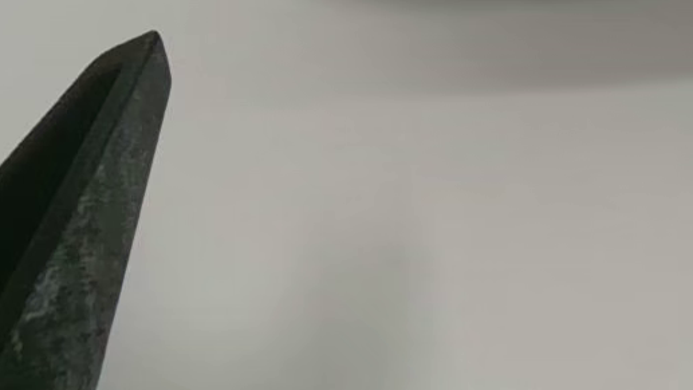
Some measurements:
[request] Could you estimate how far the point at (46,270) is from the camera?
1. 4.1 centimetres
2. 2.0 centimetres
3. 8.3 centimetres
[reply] 3
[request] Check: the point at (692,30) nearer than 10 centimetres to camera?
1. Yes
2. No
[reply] 2
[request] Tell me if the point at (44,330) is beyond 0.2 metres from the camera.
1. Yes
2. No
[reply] 2
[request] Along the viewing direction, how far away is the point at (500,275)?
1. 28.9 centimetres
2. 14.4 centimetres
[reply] 1
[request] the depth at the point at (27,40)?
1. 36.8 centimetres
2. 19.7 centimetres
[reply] 1
